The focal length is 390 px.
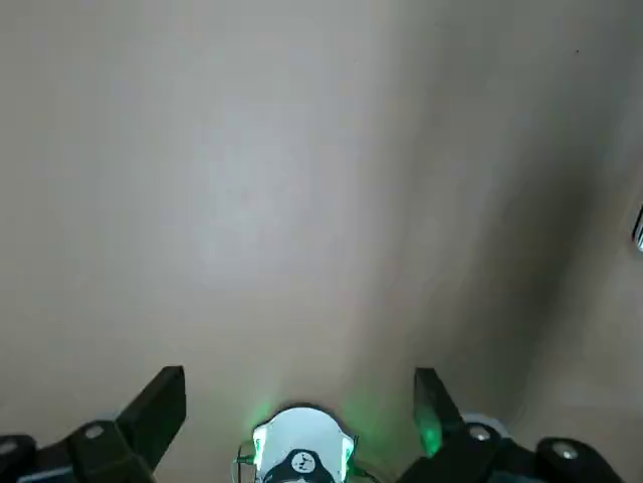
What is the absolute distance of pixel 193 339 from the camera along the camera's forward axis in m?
0.674

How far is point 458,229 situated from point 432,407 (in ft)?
1.728

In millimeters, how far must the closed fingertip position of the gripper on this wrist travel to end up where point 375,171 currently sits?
460

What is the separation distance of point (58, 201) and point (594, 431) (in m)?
1.011

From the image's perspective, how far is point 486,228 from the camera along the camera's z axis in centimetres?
60.2

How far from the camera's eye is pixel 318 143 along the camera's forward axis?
0.566 meters

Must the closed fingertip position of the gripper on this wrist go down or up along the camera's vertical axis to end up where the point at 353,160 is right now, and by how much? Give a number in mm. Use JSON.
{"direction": "up", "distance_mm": 178}

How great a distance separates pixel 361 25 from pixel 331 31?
0.041 m

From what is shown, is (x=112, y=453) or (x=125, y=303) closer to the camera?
(x=112, y=453)

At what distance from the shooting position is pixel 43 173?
0.588 meters

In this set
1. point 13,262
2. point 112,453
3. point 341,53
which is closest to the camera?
point 112,453

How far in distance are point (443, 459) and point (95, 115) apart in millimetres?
639

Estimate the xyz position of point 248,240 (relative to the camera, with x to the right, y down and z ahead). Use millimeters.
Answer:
(-117, -10, 615)

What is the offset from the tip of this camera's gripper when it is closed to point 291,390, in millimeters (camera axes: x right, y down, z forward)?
(-48, 209, 547)

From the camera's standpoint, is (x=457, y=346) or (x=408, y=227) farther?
(x=457, y=346)

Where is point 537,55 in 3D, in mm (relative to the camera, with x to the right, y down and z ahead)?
(290, -260, 525)

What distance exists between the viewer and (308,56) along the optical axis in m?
0.530

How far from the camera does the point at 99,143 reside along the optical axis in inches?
22.54

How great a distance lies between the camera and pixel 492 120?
1.810ft

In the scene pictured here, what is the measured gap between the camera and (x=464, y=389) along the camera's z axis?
2.283 feet

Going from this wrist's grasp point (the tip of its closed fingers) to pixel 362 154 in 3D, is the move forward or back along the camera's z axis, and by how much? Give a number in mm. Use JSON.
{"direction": "forward", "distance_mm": 414}

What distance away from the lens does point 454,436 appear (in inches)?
3.82

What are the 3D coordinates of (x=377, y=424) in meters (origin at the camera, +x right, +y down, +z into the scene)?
(0.101, 0.329, 0.723)

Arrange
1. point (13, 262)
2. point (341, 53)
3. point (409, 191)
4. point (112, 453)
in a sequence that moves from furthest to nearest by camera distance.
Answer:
point (13, 262) > point (409, 191) > point (341, 53) > point (112, 453)

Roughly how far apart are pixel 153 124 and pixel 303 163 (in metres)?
0.225

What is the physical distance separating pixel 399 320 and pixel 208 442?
439 millimetres

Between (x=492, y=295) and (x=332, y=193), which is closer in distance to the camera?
(x=332, y=193)
